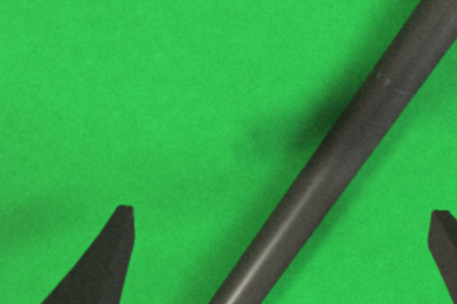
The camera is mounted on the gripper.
Prompt: Camera frame question: should the TCP go up or down to point at the pen?
Response: Up

Prompt: sideways move needed to align with the spot at pixel [398, 4]? I need it in inches. A rough figure will do.
Response: 1 inch to the right

Prompt: how far is the hand from the spot at pixel [118, 46] at the finger tips
I need it in inches. A rough figure will do.
Response: Around 2 inches

Prompt: Estimate depth: the pen. I need it in inches. A rough figure will do.
Response: Around 5 inches

